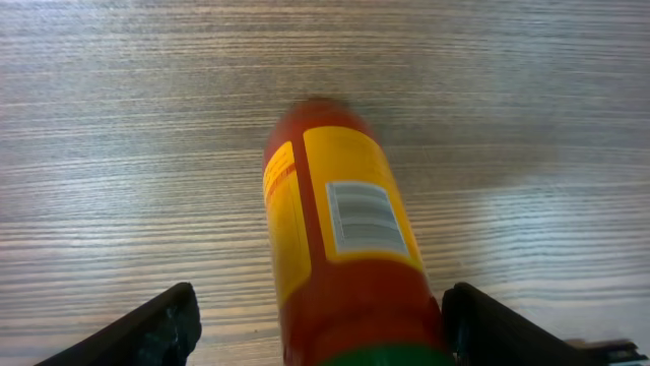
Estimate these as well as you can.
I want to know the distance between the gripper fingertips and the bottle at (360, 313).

0.023 m.

